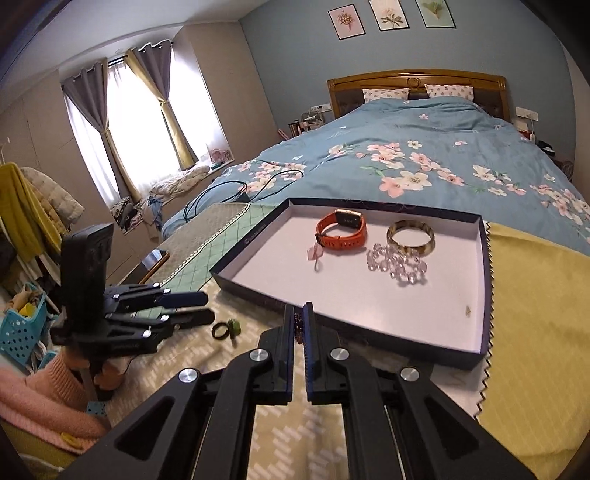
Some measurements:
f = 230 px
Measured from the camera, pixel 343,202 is 32cm away.
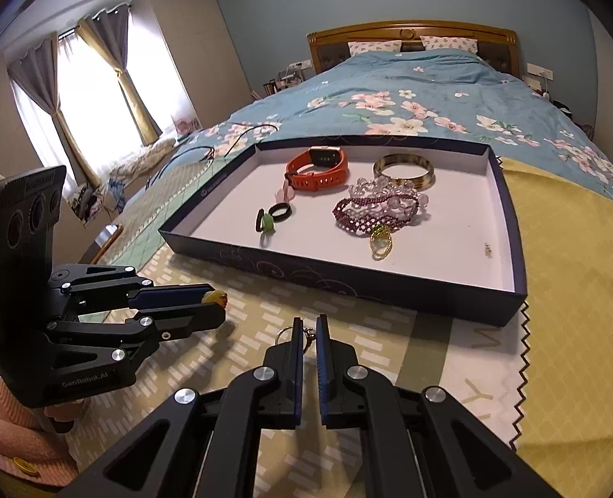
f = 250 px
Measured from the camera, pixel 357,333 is 14cm away.
